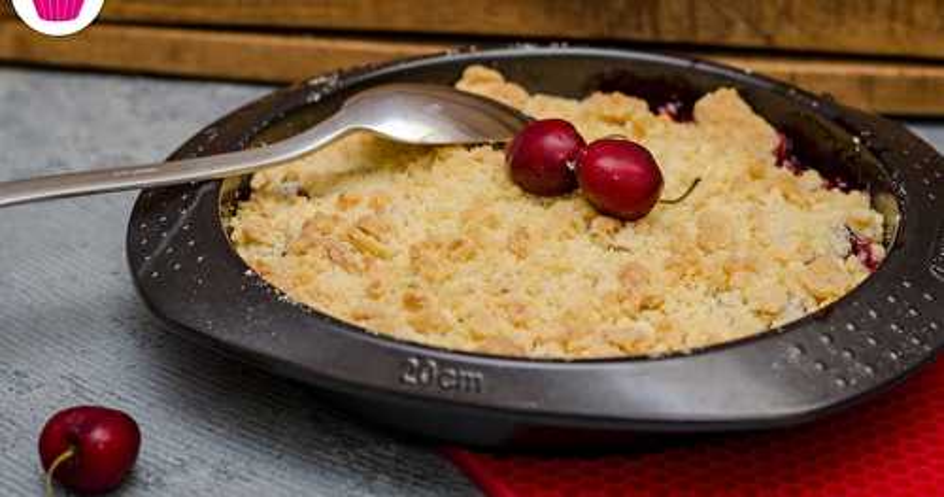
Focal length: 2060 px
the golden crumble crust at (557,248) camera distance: 61.0 centimetres
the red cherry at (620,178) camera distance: 61.2 centimetres
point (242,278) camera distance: 58.1 centimetres
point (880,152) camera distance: 65.5 centimetres
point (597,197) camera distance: 61.9 centimetres
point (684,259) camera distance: 60.3 centimetres
